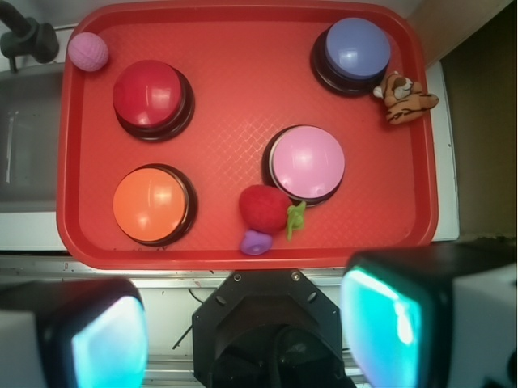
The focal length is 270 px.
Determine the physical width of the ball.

42 mm

